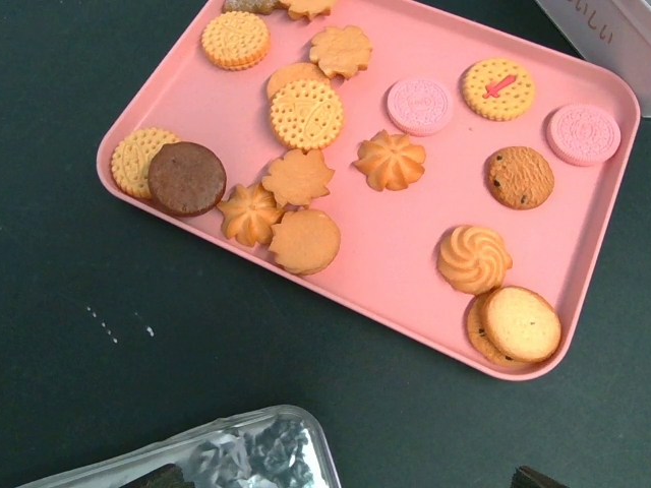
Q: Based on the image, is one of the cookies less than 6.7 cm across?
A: Yes.
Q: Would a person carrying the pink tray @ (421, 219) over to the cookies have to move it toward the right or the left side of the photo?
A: Left.
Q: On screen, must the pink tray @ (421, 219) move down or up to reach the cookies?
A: Up.
